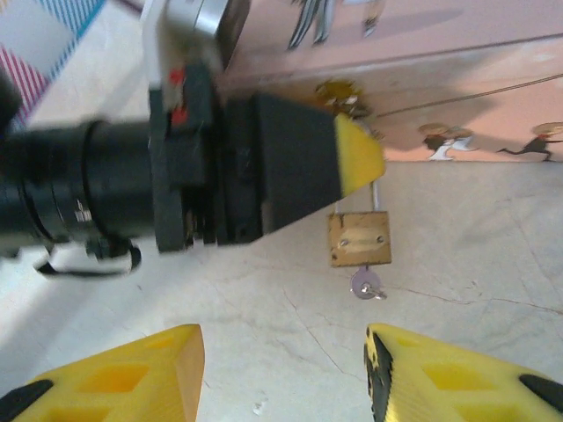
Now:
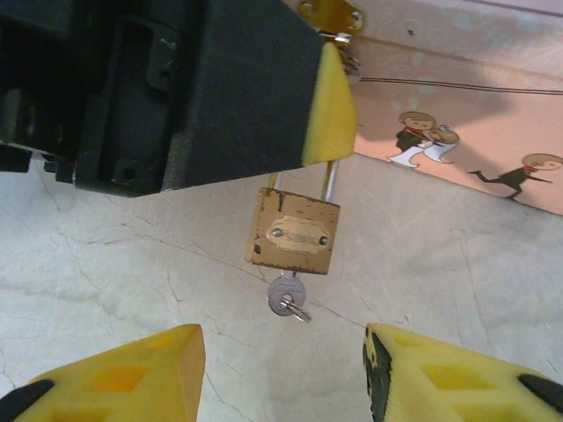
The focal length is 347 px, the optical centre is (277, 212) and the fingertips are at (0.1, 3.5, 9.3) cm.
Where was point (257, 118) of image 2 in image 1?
[307, 176]
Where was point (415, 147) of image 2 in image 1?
[442, 146]
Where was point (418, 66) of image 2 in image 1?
[412, 98]
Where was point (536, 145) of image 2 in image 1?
[534, 120]
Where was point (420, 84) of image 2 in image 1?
[421, 107]
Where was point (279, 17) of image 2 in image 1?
[299, 118]
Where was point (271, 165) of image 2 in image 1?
[324, 202]
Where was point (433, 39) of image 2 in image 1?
[411, 82]
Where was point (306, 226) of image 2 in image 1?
[364, 232]
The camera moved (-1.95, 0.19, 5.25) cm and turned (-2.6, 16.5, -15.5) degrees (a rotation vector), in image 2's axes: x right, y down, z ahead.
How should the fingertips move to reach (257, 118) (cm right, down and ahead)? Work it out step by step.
Same point in image 1: (307, 176)
Lens distortion: small
Without the rotation = (307, 176) rotated by (2.6, -16.5, 15.5) degrees = (218, 155)
Disparity in x = 218 - 257 = -39 px
Pixels from centre = 218 - 277 = -59 px
Depth = (focal length · move right - pixels from centre · move ahead) / disparity = (347 · (-1.95) - (-59) · 5.25) / (-39) = (-676.65 - (-309.75)) / (-39) = -366.9 / (-39) = 9.4 cm
Right of the camera = (x - centre x) · depth / focal length = (257 - 277) · 9.4 / 347 = -0.5 cm
Down from the camera = (y - centre y) · depth / focal length = (118 - 212) · 9.4 / 347 = -2.5 cm
From the fingertips = (right, down, depth) - fingertips = (-0.5, -2.5, 9.4) - (0.1, 3.5, 9.3) = (-0.6, -6.0, 0.1) cm
If I closed now, would that point be between the fingertips? no
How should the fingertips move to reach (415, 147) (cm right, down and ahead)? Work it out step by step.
Same point in image 1: (442, 146)
Lens distortion: small
Without the rotation = (442, 146) rotated by (2.6, -16.5, 15.5) degrees = (346, 166)
Disparity in x = 346 - 415 = -69 px
Pixels from centre = 346 - 277 = 69 px
Depth = (focal length · move right - pixels from centre · move ahead) / disparity = (347 · (-1.95) - 69 · 5.25) / (-69) = (-676.65 - 362.25) / (-69) = -1038.9 / (-69) = 15.1 cm
Right of the camera = (x - centre x) · depth / focal length = (415 - 277) · 15.1 / 347 = 6.0 cm
Down from the camera = (y - centre y) · depth / focal length = (147 - 212) · 15.1 / 347 = -2.8 cm
From the fingertips = (right, down, depth) - fingertips = (6.0, -2.8, 15.1) - (0.1, 3.5, 9.3) = (5.9, -6.3, 5.8) cm
If I closed now, would that point be between the fingertips? no
